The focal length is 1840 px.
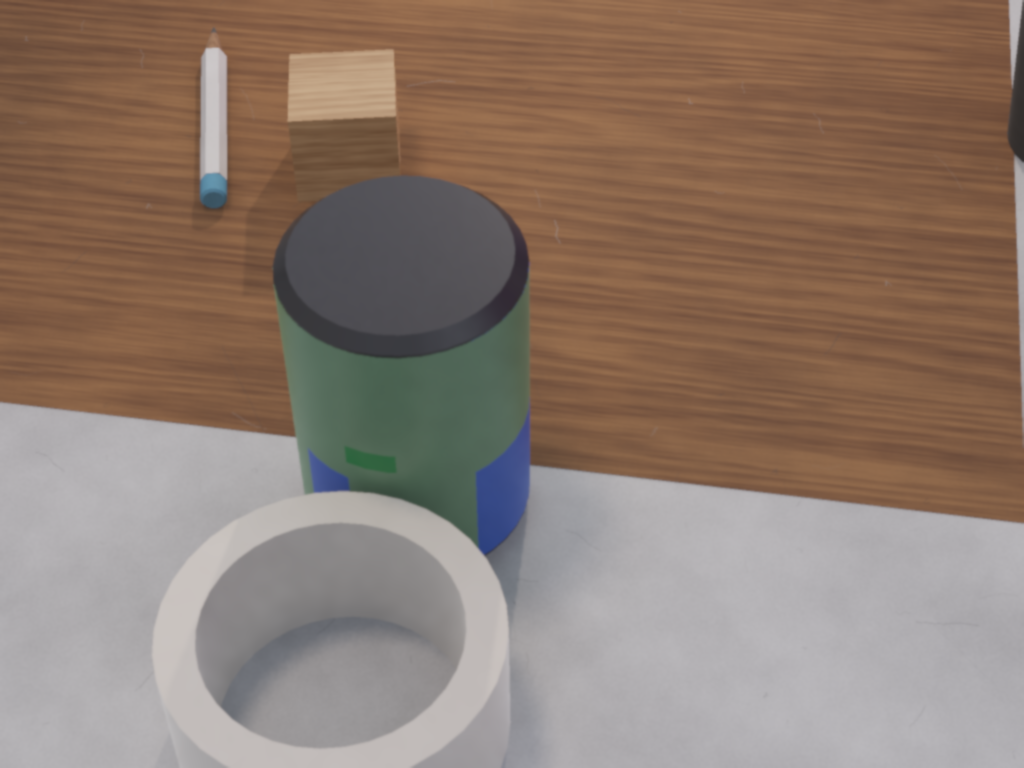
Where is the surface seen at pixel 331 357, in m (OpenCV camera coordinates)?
(-0.050, -0.007, 0.514)

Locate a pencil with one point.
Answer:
[213, 125]

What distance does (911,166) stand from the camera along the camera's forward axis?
2.350 ft

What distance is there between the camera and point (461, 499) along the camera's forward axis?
0.559m

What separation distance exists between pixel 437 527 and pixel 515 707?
2.43 inches

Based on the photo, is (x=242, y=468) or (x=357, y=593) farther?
(x=242, y=468)

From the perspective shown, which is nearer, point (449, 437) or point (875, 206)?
point (449, 437)

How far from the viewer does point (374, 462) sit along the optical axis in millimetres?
542

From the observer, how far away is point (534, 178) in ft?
2.341

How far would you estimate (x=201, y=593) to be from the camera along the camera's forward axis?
1.721 feet

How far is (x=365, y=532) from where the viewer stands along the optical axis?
54.3cm

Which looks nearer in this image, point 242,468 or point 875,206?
point 242,468

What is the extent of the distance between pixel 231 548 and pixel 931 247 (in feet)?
0.979

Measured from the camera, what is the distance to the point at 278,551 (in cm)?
54.4

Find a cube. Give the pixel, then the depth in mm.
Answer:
(342, 120), 678 mm

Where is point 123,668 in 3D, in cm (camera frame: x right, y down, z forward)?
(-11.9, 8.7, 56.5)

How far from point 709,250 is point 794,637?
0.173m

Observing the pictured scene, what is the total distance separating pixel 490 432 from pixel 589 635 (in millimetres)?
75

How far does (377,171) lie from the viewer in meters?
0.697
